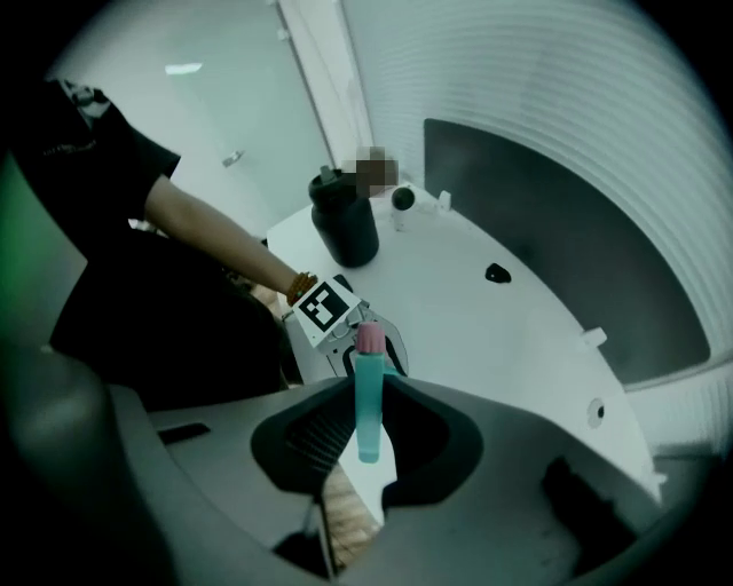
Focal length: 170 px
The scene depth at the tall black jug at pixel (344,223) is 32.7 cm.
The scene depth at the spot at pixel (489,340) is 29.4 cm.
The scene depth at the spot at pixel (363,401) is 10.0 cm.
The scene depth at the spot at pixel (310,337) is 22.3 cm.
The scene depth at the spot at pixel (395,158) is 59.5 cm.
The scene depth at the spot at pixel (252,157) is 110.9 cm.
Of the spot at pixel (301,256) and the spot at pixel (427,235), the camera is closer to the spot at pixel (427,235).
Measured in 3D, the distance from the tall black jug at pixel (344,223) to the spot at pixel (363,401) is 31.0 cm.
